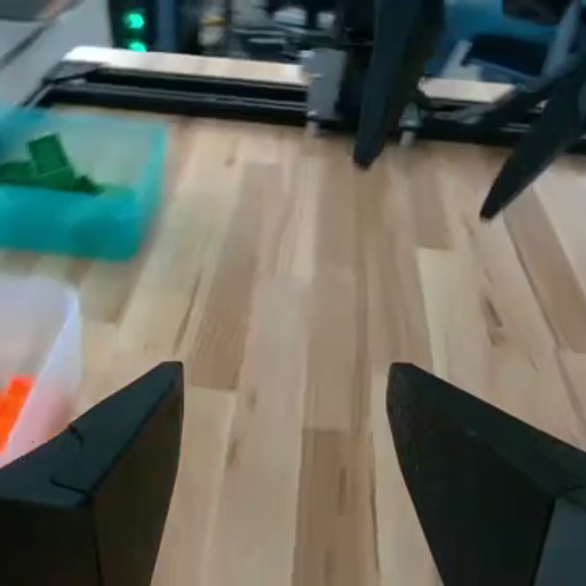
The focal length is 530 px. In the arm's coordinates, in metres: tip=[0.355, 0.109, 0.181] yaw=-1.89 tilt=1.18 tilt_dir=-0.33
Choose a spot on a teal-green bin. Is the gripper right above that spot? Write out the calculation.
Teal-green bin: pixel (31, 220)
Going straight down, the gripper lands: below the picture
Gap right in the picture ≈ -0.175 m
Gap up in the picture ≈ 0.274 m
Picture right, in the arm's axes = (cos(yaw), sin(yaw)) = (cos(-1.89), sin(-1.89)) = (-0.314, -0.949)
Picture up, in the arm's axes = (-sin(yaw), cos(yaw)) = (0.949, -0.314)
Move = gap right · picture right + gap up · picture up = -0.175 · (-0.314, -0.949) + 0.274 · (0.949, -0.314) = (0.315, 0.080) m
Target = tip + move = (0.355, 0.109) + (0.315, 0.080) = (0.670, 0.189) m
Distance to move = √(0.315² + 0.080²) = 0.325 m
Lined up (within 0.02 m)? 0.325 ≥ 0.02, so no
